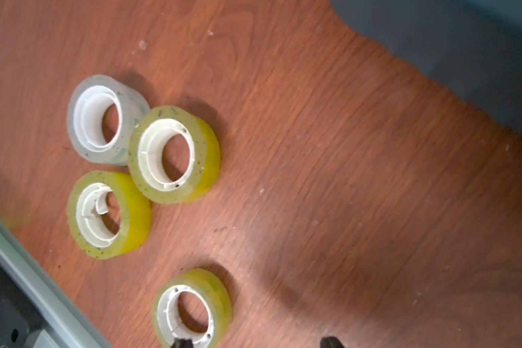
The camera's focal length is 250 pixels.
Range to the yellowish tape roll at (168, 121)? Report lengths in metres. 0.133
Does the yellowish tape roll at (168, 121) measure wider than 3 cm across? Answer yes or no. Yes
